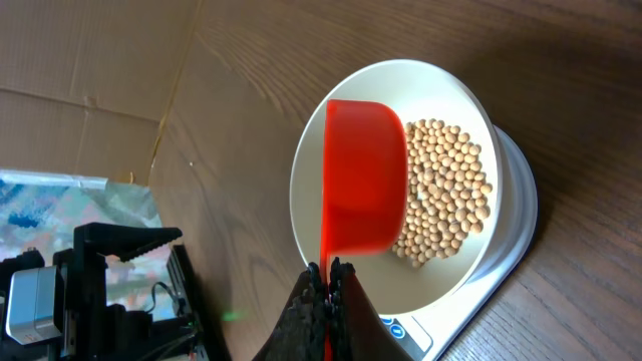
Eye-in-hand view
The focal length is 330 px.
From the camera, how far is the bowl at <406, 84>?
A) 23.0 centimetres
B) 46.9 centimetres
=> A
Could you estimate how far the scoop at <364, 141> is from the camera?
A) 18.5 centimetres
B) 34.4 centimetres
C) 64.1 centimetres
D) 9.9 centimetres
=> D
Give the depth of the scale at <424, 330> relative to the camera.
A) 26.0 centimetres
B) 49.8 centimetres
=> A
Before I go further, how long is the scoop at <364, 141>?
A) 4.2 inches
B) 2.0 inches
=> B
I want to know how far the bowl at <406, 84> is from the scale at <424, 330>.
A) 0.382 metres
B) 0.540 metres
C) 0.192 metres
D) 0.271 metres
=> C
